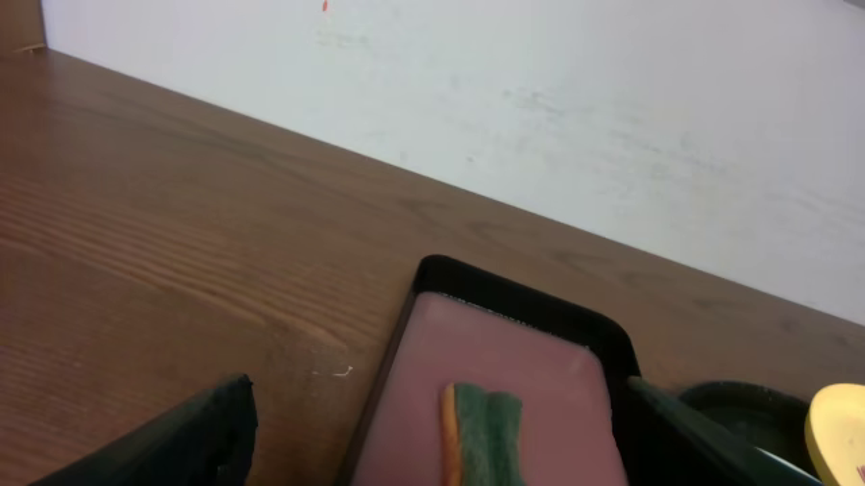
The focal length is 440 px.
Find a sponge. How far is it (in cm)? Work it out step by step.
Location: (481, 432)
Edges: (442, 435), (519, 433)
Apparent span = sqrt((519 - 442)^2 + (435 - 433)^2) = 77 px
Physical span ≈ 4.8 cm
Distance from the camera = focal length * physical span / apparent span = 440 * 4.8 / 77 = 27.4 cm
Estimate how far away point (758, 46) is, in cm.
49.8
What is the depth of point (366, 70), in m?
0.549
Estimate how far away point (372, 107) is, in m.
0.571
